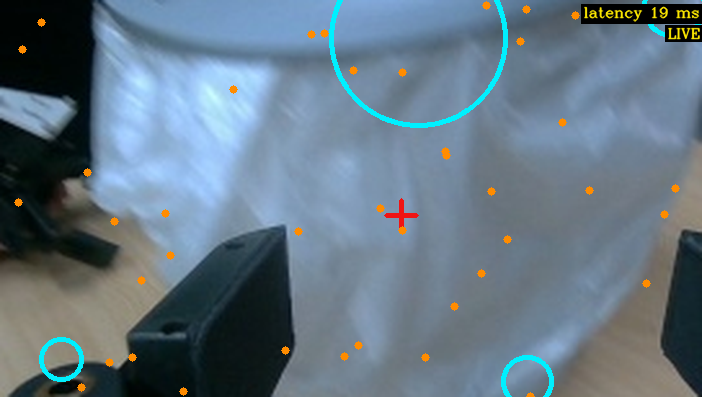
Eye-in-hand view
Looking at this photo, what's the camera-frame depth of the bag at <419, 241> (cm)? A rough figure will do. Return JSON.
{"answer_cm": 18}

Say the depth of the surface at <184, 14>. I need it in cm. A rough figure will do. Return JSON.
{"answer_cm": 17}

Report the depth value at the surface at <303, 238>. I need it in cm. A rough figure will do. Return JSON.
{"answer_cm": 17}

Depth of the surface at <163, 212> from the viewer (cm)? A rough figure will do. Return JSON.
{"answer_cm": 20}

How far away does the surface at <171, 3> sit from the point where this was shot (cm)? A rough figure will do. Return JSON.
{"answer_cm": 18}

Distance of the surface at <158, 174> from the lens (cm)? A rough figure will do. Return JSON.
{"answer_cm": 20}

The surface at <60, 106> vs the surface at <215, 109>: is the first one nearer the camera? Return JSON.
{"answer": false}

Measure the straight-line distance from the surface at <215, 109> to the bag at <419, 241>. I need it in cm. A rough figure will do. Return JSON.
{"answer_cm": 7}

